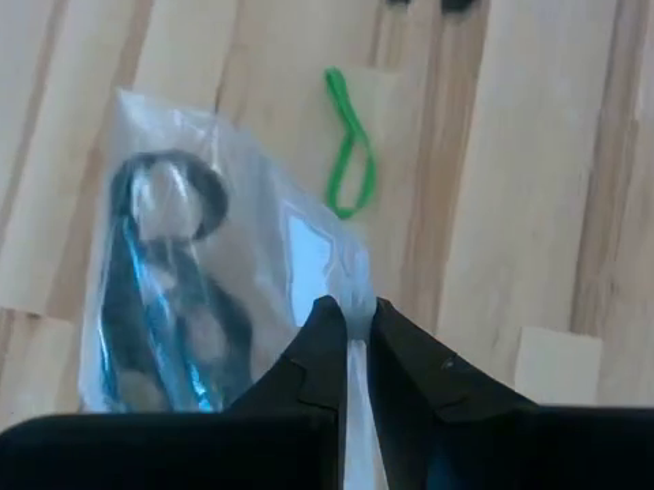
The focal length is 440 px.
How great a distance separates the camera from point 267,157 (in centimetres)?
23.4

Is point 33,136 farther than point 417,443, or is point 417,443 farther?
point 33,136

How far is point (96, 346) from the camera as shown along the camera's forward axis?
22.0 centimetres

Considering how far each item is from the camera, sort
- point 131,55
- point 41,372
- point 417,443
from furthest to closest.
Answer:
1. point 131,55
2. point 41,372
3. point 417,443

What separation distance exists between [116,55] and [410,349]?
9.50 inches

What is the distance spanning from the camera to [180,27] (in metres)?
0.244

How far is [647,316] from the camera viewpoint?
0.239 meters

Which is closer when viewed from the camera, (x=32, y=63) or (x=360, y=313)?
(x=360, y=313)

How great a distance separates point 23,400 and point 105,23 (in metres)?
0.205

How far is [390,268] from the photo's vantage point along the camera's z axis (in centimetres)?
23.4

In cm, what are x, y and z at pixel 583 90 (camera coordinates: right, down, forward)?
(14.6, -8.8, 25.3)

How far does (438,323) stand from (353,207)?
75 millimetres

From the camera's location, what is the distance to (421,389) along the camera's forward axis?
66 mm

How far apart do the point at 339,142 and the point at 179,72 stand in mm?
96

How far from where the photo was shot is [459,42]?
9.92 inches

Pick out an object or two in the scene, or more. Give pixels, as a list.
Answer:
- clear bag [190, 294]

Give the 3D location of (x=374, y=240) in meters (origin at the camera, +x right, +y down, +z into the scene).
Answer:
(0.025, -0.002, 0.235)

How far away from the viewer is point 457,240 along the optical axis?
0.780 feet
